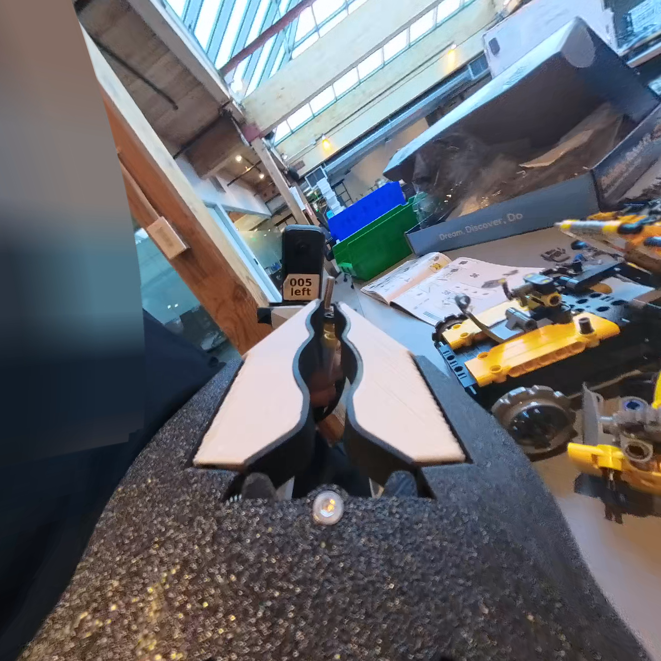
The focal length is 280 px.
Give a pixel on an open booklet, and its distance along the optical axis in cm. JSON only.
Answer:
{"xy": [429, 286], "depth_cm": 40.7}

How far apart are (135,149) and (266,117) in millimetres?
4669

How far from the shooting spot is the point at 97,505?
0.557 feet

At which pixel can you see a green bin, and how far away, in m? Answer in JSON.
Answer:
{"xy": [375, 243], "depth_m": 0.652}

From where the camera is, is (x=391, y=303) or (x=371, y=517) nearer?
(x=371, y=517)

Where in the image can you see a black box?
(518,161)

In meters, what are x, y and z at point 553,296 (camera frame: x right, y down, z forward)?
(0.134, -0.020, 0.166)

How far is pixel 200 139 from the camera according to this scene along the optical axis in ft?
14.68

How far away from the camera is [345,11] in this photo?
4.37 meters

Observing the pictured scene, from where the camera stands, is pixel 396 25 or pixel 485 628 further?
pixel 396 25

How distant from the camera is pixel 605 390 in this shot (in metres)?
0.15

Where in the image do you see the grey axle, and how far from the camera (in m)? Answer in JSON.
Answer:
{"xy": [329, 291], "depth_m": 0.149}

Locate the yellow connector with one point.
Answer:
(327, 334)

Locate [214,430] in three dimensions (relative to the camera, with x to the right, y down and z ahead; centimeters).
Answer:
(-2.9, 2.5, 7.0)

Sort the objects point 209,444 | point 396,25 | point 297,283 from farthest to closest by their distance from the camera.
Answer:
point 396,25
point 297,283
point 209,444

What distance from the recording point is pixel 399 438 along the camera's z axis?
0.07 meters

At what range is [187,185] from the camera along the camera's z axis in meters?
1.03

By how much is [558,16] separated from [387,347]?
3.71 m

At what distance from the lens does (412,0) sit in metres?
3.93

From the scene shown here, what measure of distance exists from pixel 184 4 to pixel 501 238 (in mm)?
4995

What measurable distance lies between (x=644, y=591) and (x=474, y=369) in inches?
4.00

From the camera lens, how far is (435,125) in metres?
0.46
